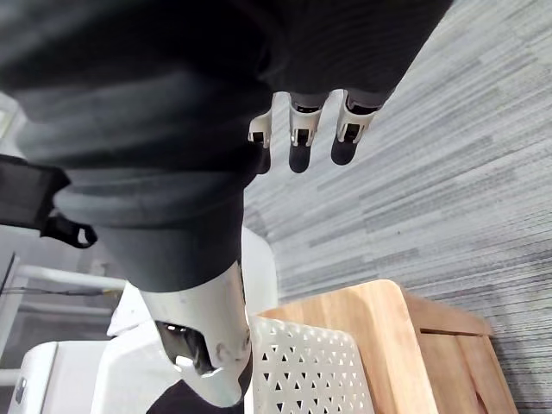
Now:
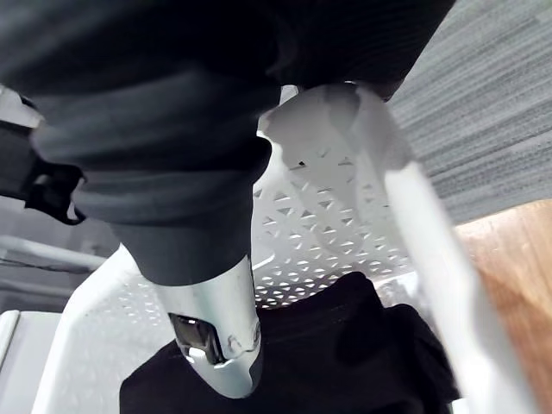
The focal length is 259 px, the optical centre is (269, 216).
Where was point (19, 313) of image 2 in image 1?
[57, 343]
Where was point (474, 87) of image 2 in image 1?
[427, 122]
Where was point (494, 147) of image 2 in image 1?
[443, 177]
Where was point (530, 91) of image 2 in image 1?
[472, 127]
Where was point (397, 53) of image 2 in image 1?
on the gripper
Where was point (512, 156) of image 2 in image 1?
[457, 185]
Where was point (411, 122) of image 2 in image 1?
[377, 152]
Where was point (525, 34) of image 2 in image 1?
[471, 73]
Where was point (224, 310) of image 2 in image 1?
moved
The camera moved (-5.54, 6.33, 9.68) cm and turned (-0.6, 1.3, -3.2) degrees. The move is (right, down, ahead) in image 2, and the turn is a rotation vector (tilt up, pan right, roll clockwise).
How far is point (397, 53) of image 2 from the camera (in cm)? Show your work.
Same point in image 1: it moves with the camera, so can't triangulate
Estimated depth ≈ 6.3 cm
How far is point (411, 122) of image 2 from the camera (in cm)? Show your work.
Same point in image 1: (377, 152)
Lens distortion: small
Without the rotation = (377, 152) rotated by (0.6, -1.3, 3.2) degrees = (374, 156)
Disparity in x = 374 - 411 = -37 px
Pixels from centre = 374 - 269 = 105 px
Depth = (focal length · move right - pixels from centre · move ahead) / disparity = (259 · (-5.54) - 105 · 9.68) / (-37) = (-1434.86 - 1016.4) / (-37) = -2451.26 / (-37) = 66.3 cm
